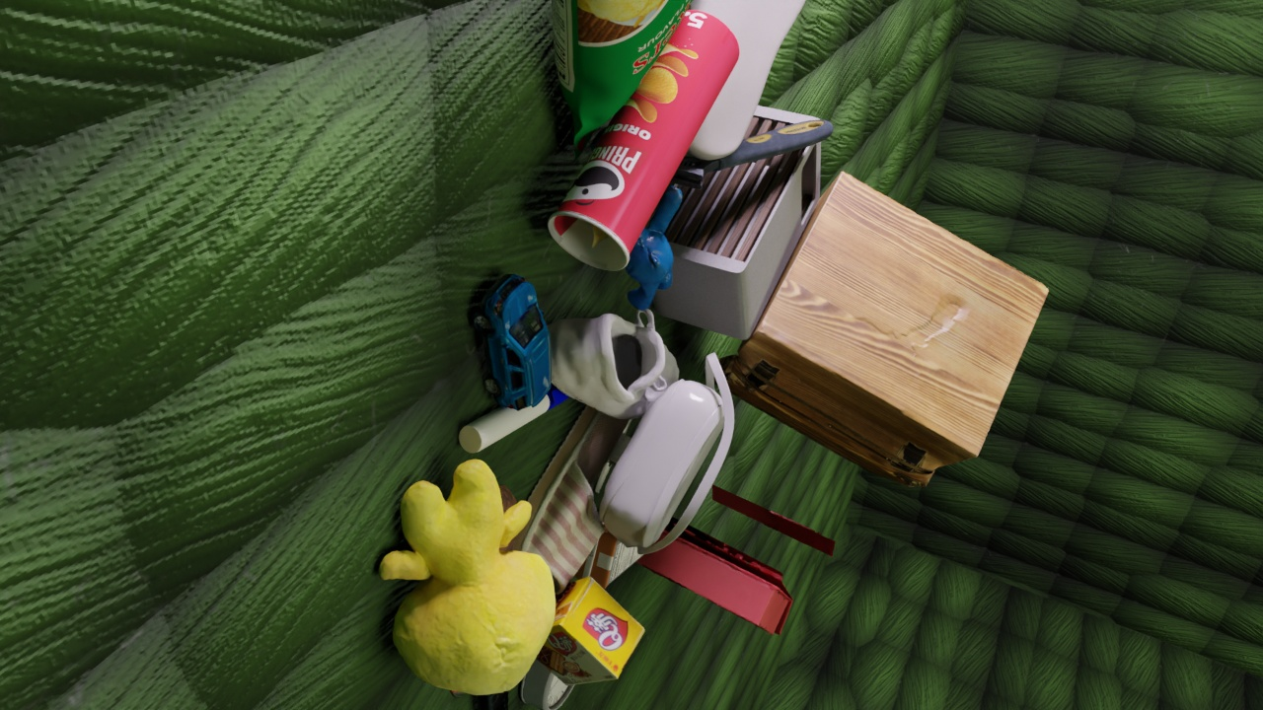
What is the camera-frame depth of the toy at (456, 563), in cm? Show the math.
Opposite edges: (468, 459), (468, 695)
Physical size across the line of sight ≈ 18.4 cm
Size in the image = 695 - 459 = 236 px
Focal length ≈ 910 px
Depth = focal length · physical size / size in the image = 910 · 18.4 / 236 = 70.9 cm
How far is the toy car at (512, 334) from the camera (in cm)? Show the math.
Opposite edges: (505, 275), (529, 407)
Physical size across the line of sight ≈ 10.6 cm
Size in the image = √((529 - 505)² + (407 - 275)²) = 134 px
Depth = focal length · physical size / size in the image = 910 · 10.6 / 134 = 72.0 cm
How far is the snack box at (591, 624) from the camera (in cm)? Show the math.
Opposite edges: (613, 597), (564, 683)
Physical size across the line of sight ≈ 10.0 cm
Size in the image = √((613 - 564)² + (683 - 597)²) = 99 px
Depth = focal length · physical size / size in the image = 910 · 10.0 / 99 = 91.9 cm
